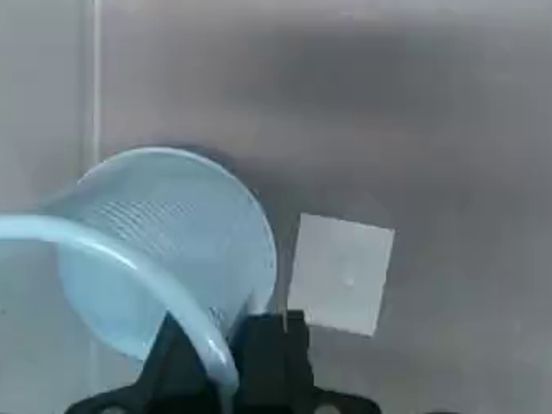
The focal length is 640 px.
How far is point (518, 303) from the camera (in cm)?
23.7
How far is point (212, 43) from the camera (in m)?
0.230
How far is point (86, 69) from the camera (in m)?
0.237
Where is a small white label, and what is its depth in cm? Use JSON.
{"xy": [342, 258], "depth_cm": 24.3}
